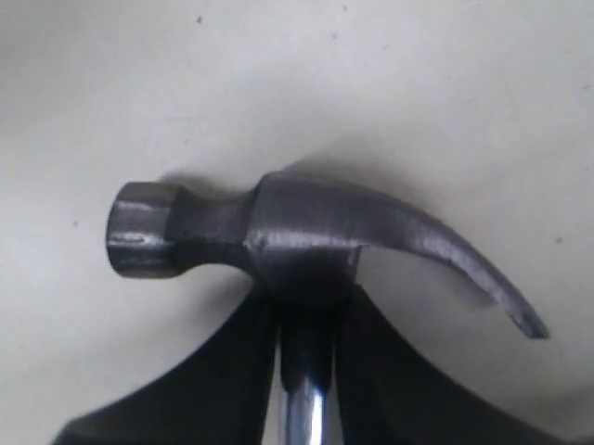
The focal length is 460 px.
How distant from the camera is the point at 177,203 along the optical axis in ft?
0.332

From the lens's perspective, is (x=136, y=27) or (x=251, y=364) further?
(x=136, y=27)

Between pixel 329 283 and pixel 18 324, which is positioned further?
pixel 18 324

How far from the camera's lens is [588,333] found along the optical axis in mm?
117

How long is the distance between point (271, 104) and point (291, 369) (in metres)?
0.064

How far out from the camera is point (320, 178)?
3.94 inches

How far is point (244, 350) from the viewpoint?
0.268ft

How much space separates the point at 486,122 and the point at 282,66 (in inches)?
2.00

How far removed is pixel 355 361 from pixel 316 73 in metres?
0.067

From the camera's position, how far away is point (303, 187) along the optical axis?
0.097 m

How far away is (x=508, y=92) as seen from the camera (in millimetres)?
109

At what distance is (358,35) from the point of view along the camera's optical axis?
0.356ft

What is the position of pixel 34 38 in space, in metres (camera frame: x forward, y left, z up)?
(0.114, 0.064, 0.041)

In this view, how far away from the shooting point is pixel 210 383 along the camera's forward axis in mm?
69

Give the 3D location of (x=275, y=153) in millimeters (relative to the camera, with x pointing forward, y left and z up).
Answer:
(115, 5, 13)

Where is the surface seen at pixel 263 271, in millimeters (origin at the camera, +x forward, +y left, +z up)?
(97, 7, -14)

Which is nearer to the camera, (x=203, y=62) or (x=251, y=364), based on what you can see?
(x=251, y=364)

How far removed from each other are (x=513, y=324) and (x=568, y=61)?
0.066m

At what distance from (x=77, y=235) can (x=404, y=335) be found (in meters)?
0.090

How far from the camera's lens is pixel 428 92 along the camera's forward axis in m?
0.110
